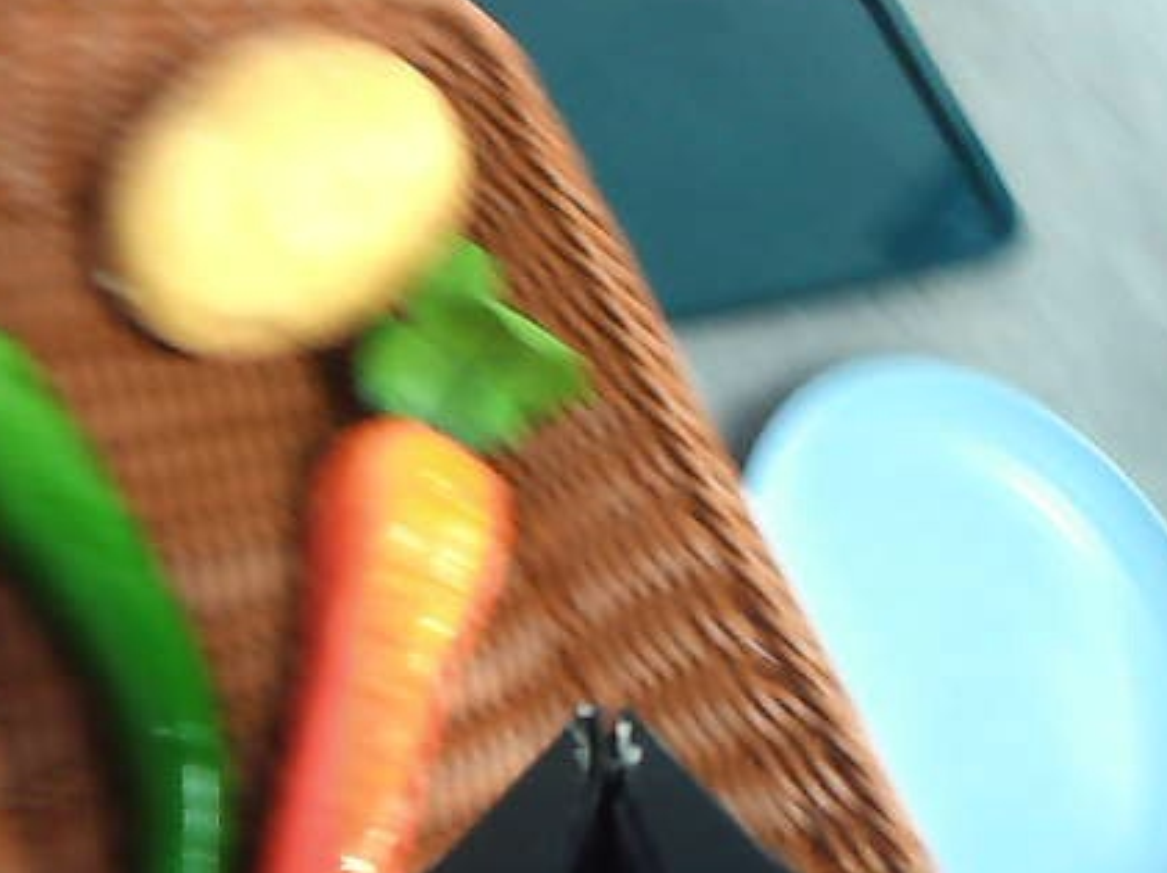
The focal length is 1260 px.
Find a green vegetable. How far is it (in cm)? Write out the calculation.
Position in the image: (458, 361)
Opposite edges: (404, 303), (526, 437)
Size in the image = √((526 − 404)² + (437 − 303)²) = 181 px
Physical size ≈ 4.3 cm
Distance = focal length × physical size / size in the image = 1260 × 4.3 / 181 = 29.9 cm
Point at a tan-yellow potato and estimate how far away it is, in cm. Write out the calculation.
Position in the image: (292, 181)
Opposite edges: (150, 326), (408, 67)
Size in the image = √((408 − 150)² + (326 − 67)²) = 366 px
Physical size ≈ 8.7 cm
Distance = focal length × physical size / size in the image = 1260 × 8.7 / 366 = 30.0 cm
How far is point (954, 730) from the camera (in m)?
0.385
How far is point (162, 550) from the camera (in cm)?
28.6
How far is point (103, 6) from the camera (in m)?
0.288
